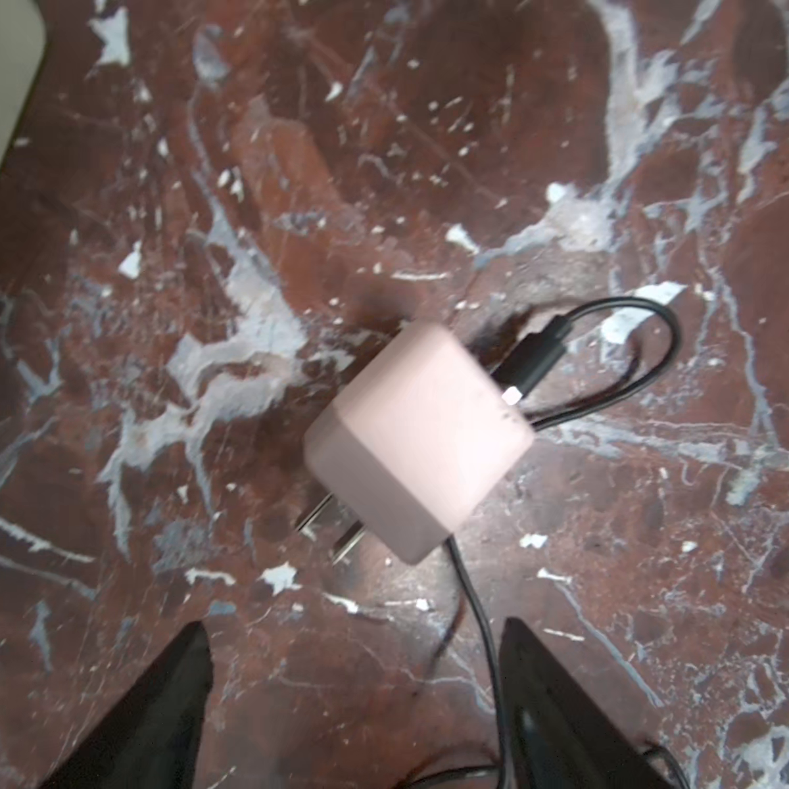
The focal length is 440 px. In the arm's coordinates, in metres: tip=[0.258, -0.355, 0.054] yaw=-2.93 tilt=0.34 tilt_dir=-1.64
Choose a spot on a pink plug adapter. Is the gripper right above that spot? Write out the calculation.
Pink plug adapter: pixel (416, 439)
Where the gripper would land: (336, 545)
Error right in the image ≈ 0.018 m
Error up in the image ≈ 0.038 m
Image right, in the arm's axes = (cos(yaw), sin(yaw)) = (cos(-2.93), sin(-2.93)) = (-0.978, -0.210)
Image up, in the arm's axes = (-sin(yaw), cos(yaw)) = (0.210, -0.978)
Move = error right × image right + error up × image up = 0.018 × (-0.978, -0.210) + 0.038 × (0.210, -0.978) = (-0.010, -0.041) m
Target = tip + move = (0.258, -0.355) + (-0.010, -0.041) = (0.248, -0.396) m
Distance to move = √((-0.010)² + (-0.041)²) = 0.042 m
Lined up (within 0.02 m)? 0.042 ≥ 0.02, so no
